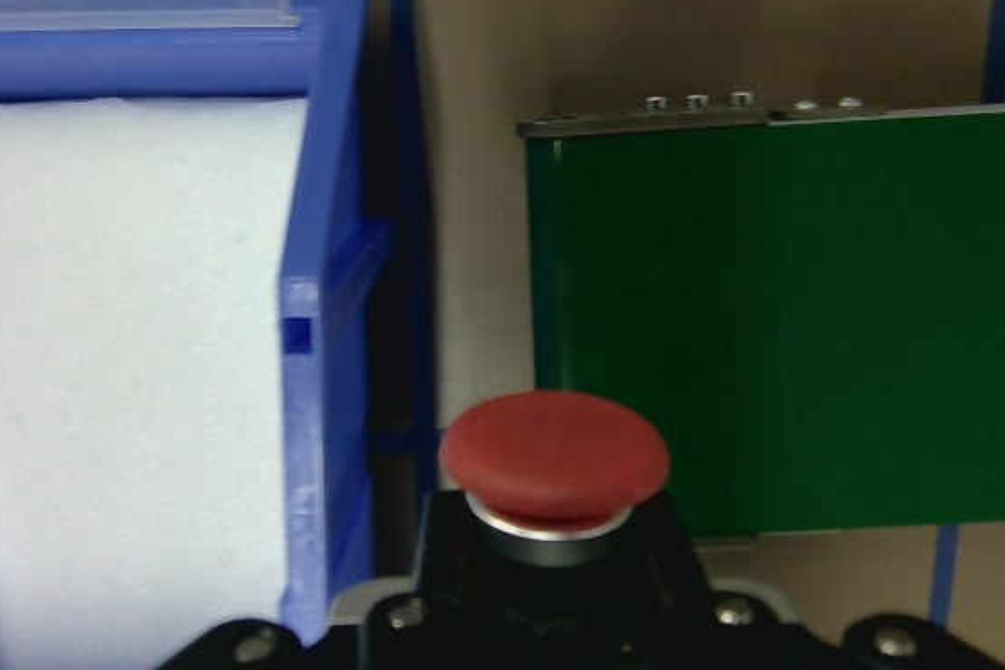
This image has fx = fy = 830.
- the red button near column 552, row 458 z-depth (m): 0.140
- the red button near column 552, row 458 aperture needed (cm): 3.9
